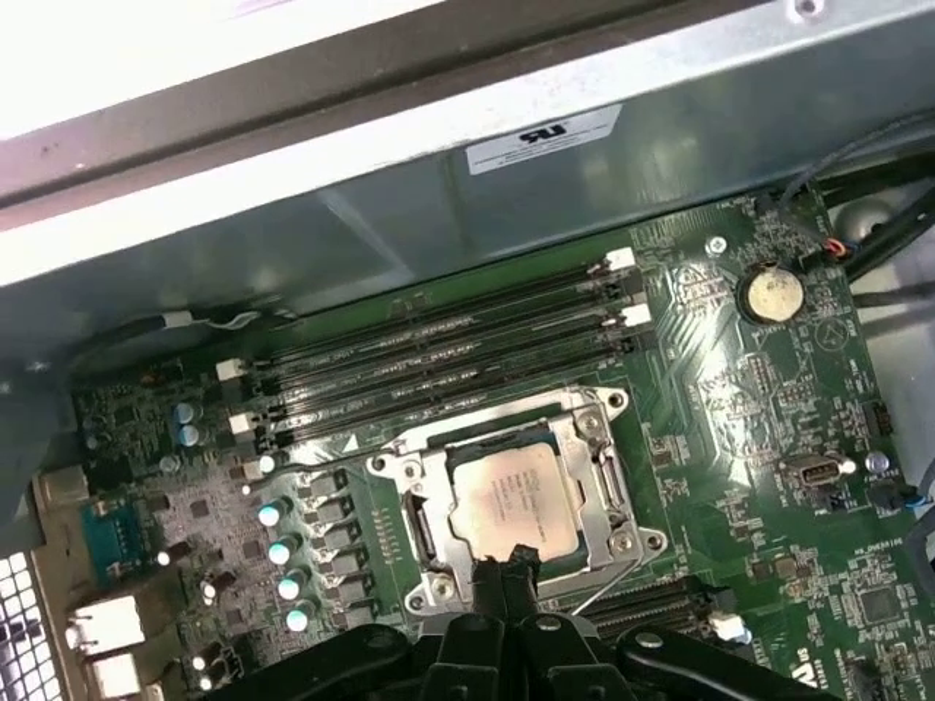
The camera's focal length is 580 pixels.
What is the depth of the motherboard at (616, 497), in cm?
22.4
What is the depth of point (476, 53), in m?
0.07
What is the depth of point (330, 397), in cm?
22.7
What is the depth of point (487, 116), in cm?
7.4
